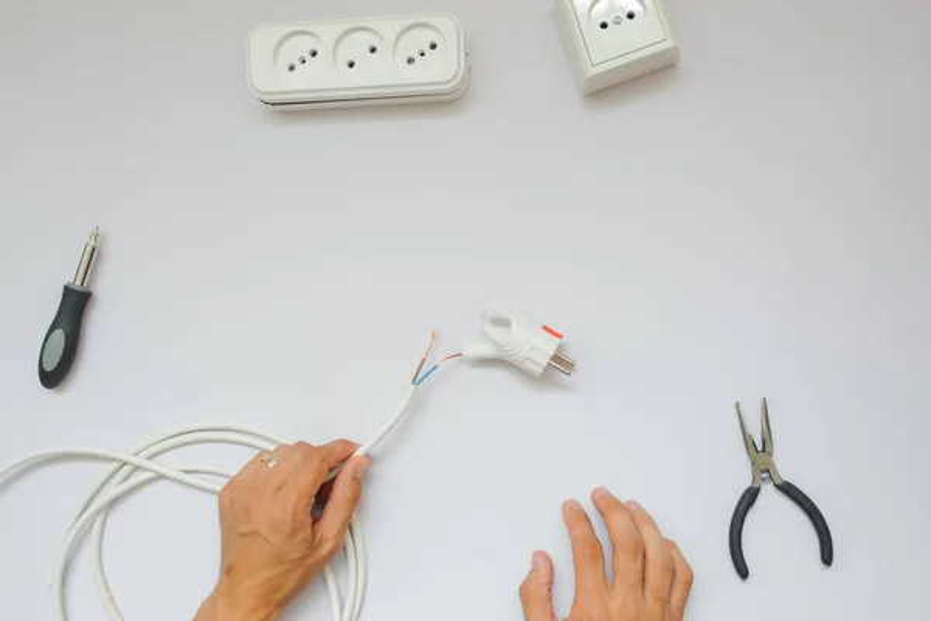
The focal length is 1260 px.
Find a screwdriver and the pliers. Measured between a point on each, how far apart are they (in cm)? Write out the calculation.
Screwdriver: at (67, 322), depth ≈ 95.4 cm
Pliers: at (782, 485), depth ≈ 90.7 cm
Offset in the image plane ≈ 54.3 cm
Depth offset = 95.4 - 90.7 = 4.7 cm
Distance = √(offset in the image plane² + depth offset²) = √(54.3² + 4.7²) = 54.5 cm
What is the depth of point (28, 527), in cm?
94.1
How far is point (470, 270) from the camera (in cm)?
95.7
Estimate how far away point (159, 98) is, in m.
1.00
